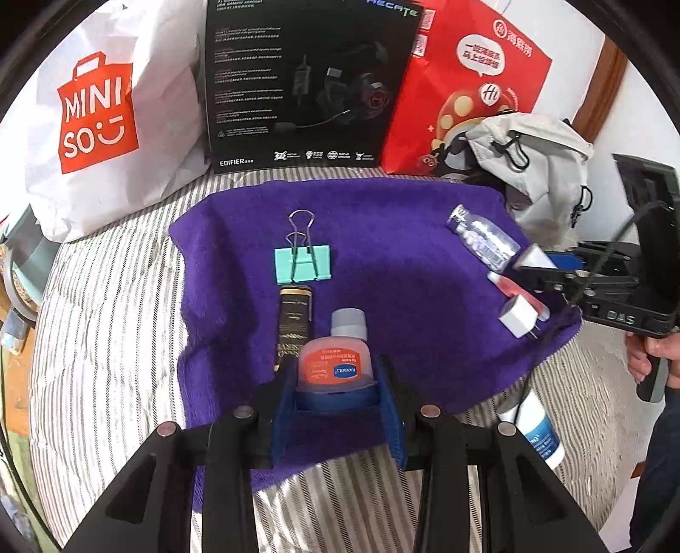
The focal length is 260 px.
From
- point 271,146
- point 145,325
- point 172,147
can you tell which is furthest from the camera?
point 271,146

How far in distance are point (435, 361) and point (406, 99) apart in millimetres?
277

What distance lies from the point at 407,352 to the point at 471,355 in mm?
60

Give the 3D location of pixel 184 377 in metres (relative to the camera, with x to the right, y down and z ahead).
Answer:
(-0.083, 0.045, 0.121)

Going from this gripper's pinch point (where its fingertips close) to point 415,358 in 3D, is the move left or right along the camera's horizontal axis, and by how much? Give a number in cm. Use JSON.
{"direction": "right", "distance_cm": 5.8}

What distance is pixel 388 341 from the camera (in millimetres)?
186

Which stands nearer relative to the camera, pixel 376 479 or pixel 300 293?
pixel 376 479

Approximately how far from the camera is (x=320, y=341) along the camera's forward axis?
11.7cm

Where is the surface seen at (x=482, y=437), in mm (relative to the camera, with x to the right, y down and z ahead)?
(48, 47, 66)

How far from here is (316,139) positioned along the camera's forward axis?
0.263m

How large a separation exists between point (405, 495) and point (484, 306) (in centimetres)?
17.7

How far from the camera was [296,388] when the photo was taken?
107 mm

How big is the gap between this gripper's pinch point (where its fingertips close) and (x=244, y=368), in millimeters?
63

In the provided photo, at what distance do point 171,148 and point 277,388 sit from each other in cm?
24.7

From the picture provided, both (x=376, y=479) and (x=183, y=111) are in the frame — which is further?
(x=183, y=111)

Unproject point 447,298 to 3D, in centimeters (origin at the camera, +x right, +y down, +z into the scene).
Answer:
(9.8, 0.3, 21.5)

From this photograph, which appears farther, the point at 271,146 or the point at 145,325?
the point at 271,146

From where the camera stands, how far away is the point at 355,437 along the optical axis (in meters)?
0.145

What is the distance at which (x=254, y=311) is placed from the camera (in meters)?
0.181

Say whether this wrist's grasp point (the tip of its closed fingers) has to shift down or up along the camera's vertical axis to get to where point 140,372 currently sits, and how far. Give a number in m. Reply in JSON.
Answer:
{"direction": "down", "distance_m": 0.023}

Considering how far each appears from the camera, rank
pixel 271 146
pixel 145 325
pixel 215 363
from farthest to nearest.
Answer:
1. pixel 271 146
2. pixel 145 325
3. pixel 215 363

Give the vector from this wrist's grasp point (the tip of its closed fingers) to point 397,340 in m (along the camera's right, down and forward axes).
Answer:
(0.046, -0.001, 0.057)

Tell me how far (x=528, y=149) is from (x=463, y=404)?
0.294 m

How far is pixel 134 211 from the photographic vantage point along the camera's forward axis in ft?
0.685

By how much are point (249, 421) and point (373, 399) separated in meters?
0.053

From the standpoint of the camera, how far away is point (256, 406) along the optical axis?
0.265 ft

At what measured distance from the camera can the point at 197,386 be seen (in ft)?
0.392
